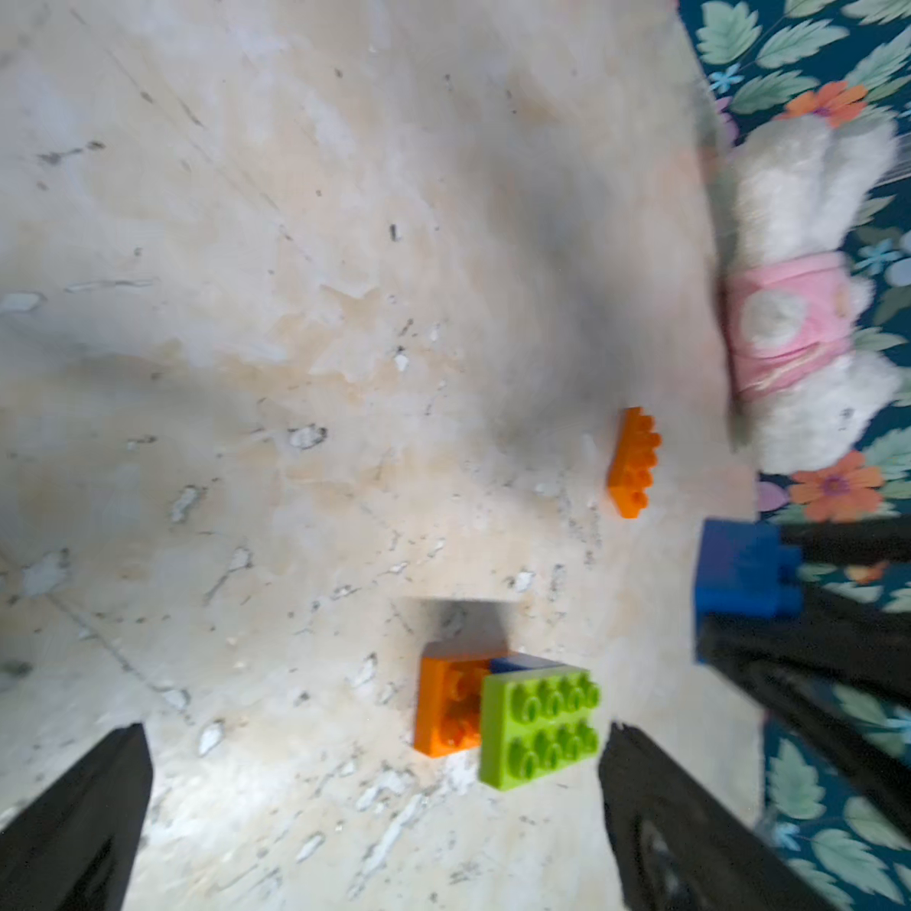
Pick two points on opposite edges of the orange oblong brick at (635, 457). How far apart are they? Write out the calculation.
Physical span ≈ 6.8 cm
Opposite edges: (622, 515), (645, 414)
Span in pixels = sqrt((645 - 622)^2 + (515 - 414)^2) = 104 px
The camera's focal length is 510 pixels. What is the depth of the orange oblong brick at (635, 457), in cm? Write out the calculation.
Depth = focal length * physical span / span in pixels = 510 * 6.8 / 104 = 33.3 cm
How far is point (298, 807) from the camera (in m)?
0.157
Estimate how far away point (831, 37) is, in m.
0.517
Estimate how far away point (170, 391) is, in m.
0.136
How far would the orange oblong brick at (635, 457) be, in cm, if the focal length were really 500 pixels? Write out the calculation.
Depth = focal length * physical span / span in pixels = 500 * 6.8 / 104 = 32.7 cm
